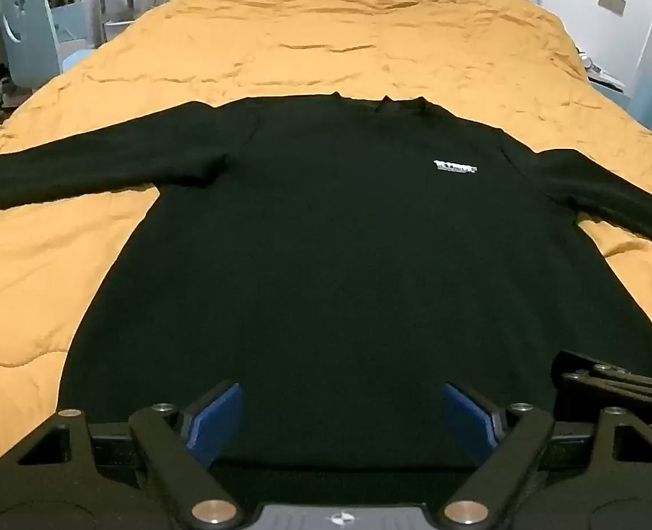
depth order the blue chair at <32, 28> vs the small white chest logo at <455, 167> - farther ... the blue chair
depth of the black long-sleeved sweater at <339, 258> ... 16.9 in
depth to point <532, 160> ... 25.0 in
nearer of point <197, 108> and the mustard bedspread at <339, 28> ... point <197, 108>
